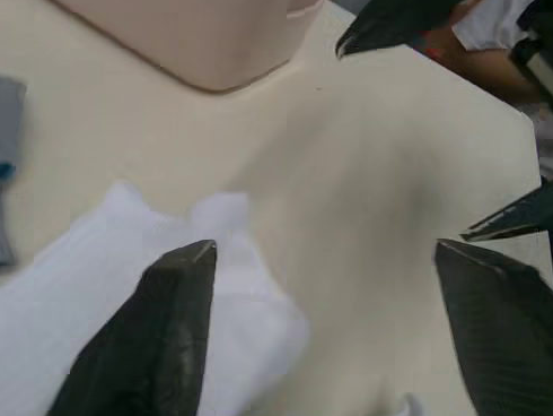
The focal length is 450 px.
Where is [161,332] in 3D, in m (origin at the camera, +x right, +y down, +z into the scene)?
(-0.016, 0.018, 0.063)

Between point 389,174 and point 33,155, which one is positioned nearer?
point 33,155

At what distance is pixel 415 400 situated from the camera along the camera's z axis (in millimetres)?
169

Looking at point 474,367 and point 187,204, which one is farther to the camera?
point 187,204

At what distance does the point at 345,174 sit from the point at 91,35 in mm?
175

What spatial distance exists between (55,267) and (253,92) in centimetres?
18.8

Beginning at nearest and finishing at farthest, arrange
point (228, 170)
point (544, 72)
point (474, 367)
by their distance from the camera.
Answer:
point (474, 367) → point (544, 72) → point (228, 170)

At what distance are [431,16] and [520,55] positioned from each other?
0.033 meters

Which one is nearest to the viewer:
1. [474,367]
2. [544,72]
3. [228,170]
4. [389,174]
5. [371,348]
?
[474,367]

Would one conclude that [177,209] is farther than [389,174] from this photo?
No

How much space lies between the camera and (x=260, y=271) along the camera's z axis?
0.187 m

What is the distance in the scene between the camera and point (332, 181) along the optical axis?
0.260 metres

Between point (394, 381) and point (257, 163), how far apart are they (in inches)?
5.10

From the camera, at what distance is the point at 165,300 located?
69 mm

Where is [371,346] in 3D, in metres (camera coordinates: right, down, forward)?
(0.039, 0.057, 0.182)

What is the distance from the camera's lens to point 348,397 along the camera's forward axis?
16.0 cm

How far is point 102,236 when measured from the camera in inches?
6.67

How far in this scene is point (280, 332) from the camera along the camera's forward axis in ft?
0.556

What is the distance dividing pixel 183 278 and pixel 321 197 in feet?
0.575

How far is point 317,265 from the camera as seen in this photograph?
204 millimetres

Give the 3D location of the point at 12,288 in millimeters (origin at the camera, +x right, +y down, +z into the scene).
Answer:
(-84, 26, 143)

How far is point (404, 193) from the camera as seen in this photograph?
0.280 m

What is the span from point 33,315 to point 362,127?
25.1 centimetres
